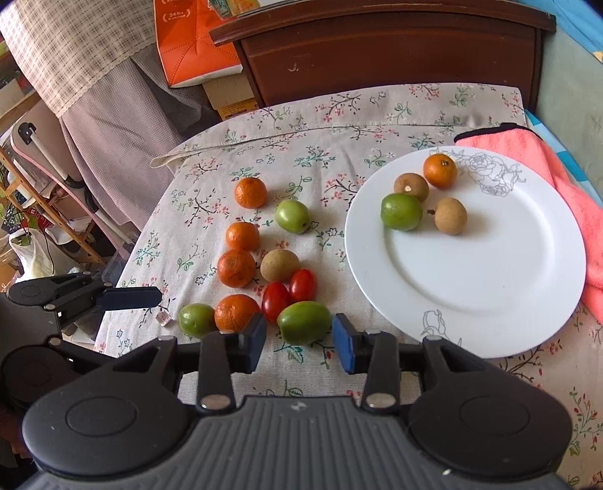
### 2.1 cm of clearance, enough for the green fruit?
No.

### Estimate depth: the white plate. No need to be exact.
16 cm.

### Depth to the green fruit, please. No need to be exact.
17 cm.

